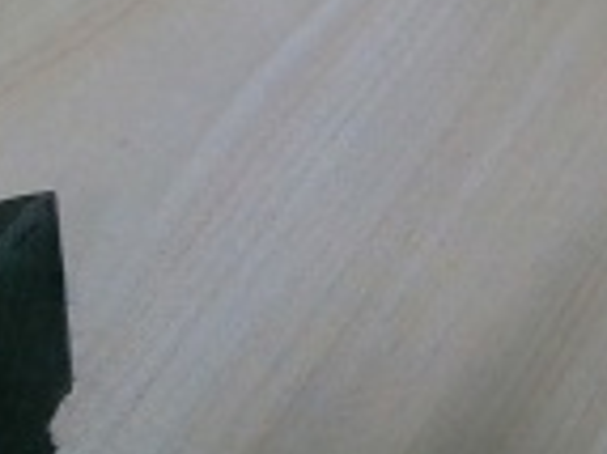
The distance from the camera to point column 82, row 180 comes out to 6.4 inches.
In this image, the depth of point column 248, row 447 is roughly 5.6 inches.
From the lens, point column 307, row 341 is about 5.9 inches away.
The distance between the lens and point column 541, row 159 is 6.4 inches.
Measured in 3D, the distance from point column 401, row 417 to point column 248, row 447 is 0.9 inches.
The distance between the lens and point column 596, row 260 is 6.1 inches.
Between point column 401, row 417 and point column 87, row 120, the one that comes first in depth is point column 401, row 417.
